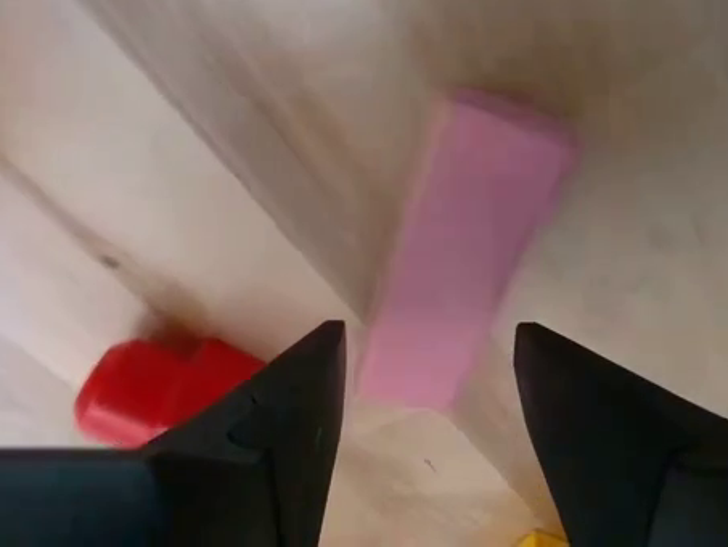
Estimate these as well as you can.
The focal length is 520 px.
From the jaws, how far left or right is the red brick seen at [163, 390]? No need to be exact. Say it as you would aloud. left: seven centimetres
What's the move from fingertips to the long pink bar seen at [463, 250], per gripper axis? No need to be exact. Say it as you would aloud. right: one centimetre; up: two centimetres; forward: one centimetre
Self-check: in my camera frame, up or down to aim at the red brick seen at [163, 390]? down
